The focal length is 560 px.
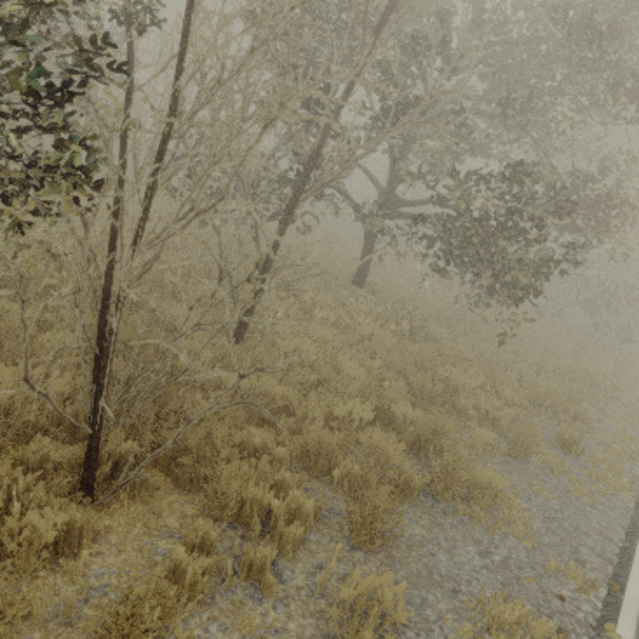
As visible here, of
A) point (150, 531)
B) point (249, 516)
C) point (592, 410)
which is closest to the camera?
point (150, 531)

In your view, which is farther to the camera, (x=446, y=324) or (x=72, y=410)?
(x=446, y=324)

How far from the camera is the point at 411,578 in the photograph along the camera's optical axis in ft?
18.7

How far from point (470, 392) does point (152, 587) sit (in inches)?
330

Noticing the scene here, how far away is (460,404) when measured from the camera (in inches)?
408

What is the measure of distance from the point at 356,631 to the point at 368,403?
3.50m

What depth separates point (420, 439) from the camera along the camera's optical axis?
8335mm

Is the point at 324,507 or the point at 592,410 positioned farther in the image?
the point at 592,410

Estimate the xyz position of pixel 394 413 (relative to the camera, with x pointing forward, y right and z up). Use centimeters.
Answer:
(905, 125, -144)

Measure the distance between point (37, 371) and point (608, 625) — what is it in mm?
6304

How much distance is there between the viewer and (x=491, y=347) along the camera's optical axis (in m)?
15.2

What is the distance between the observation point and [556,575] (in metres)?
6.57

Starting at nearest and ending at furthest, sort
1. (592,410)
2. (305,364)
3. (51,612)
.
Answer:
(51,612) → (305,364) → (592,410)

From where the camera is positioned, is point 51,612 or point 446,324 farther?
point 446,324

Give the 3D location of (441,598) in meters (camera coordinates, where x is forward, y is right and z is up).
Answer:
(5.57, 1.20, -2.58)

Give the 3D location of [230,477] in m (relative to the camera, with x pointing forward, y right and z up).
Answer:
(5.55, -0.76, -1.41)

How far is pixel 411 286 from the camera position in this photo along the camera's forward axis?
66.6 ft

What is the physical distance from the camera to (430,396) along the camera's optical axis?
36.6 feet

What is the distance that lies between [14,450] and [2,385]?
2.00 feet

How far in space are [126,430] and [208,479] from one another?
98 centimetres

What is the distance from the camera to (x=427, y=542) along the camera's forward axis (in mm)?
6339

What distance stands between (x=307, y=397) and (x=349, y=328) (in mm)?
4495

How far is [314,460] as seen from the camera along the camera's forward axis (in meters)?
6.81
